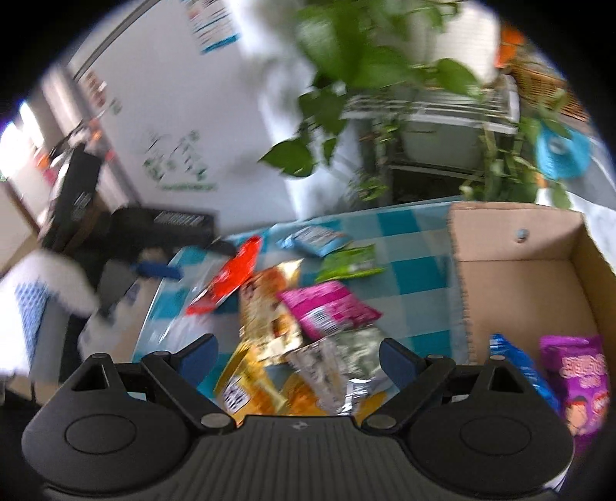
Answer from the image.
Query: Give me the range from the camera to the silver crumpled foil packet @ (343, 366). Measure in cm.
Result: It's about 21 centimeters away.
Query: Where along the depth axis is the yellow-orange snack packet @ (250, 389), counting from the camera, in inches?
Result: The camera is 9 inches from the yellow-orange snack packet @ (250, 389).
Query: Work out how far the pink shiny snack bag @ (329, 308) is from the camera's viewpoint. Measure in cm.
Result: Depth: 27 centimeters.
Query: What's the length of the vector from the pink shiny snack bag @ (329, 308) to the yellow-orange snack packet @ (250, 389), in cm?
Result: 11 centimeters
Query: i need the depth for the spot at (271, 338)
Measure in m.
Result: Maybe 0.25 meters.
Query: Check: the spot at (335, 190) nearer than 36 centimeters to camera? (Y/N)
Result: N
